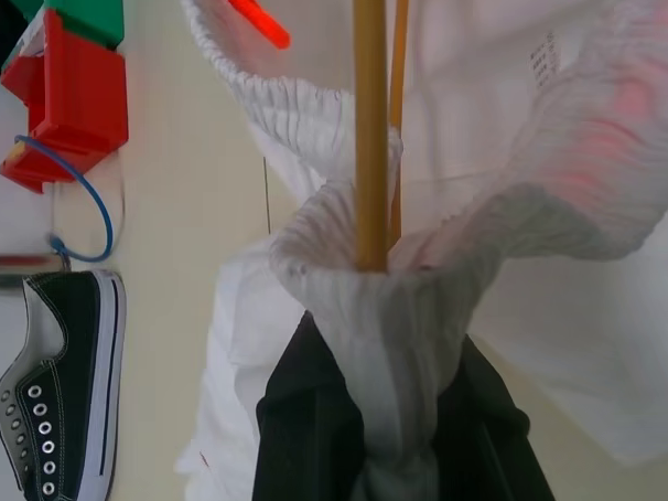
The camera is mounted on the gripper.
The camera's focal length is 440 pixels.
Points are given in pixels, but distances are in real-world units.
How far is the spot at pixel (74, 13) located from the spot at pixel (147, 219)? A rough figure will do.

Estimated: 22 centimeters.

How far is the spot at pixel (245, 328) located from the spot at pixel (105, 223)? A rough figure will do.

Estimated: 29 centimeters.

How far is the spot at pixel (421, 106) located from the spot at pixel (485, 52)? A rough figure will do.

Estimated: 4 centimeters.

